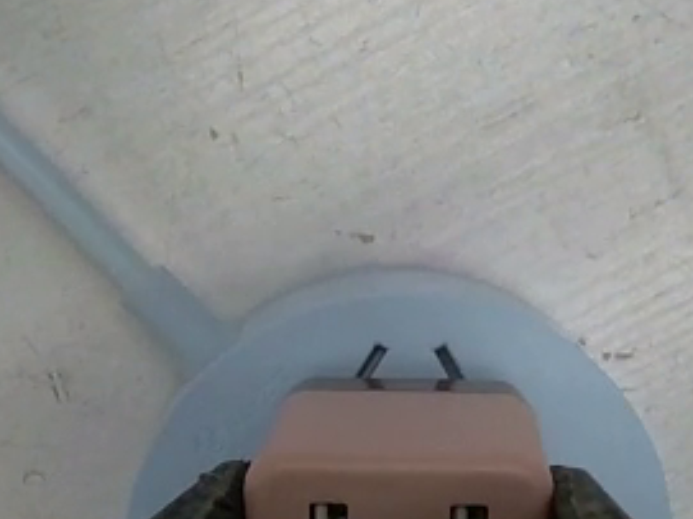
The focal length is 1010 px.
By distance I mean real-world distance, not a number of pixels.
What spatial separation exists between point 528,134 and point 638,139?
0.87 inches

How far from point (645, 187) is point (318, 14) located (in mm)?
72

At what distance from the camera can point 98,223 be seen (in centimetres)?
19.8

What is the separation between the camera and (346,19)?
0.20 metres

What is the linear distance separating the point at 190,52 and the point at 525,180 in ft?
0.22

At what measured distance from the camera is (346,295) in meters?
0.18

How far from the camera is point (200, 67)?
0.20 meters

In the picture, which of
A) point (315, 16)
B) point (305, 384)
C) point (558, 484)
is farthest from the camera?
point (315, 16)

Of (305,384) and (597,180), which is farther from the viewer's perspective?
(597,180)

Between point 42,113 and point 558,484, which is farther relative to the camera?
point 42,113

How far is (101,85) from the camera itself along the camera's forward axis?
0.20 metres

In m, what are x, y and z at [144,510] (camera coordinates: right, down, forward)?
(-0.036, 0.045, 0.181)

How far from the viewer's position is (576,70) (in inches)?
7.72

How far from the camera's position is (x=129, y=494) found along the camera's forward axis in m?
0.20

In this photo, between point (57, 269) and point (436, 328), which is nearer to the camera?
point (436, 328)

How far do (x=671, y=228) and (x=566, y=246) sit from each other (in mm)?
22

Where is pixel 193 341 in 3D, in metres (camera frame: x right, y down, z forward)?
(-0.030, 0.016, 0.201)

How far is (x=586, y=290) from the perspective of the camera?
0.658 ft

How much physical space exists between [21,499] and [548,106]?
0.429 ft

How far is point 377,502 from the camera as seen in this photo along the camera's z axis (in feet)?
0.41

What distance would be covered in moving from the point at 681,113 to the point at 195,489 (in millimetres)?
124

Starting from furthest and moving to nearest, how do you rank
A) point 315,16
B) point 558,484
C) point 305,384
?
point 315,16
point 305,384
point 558,484

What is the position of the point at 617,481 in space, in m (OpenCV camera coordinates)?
(0.050, 0.041, 0.179)
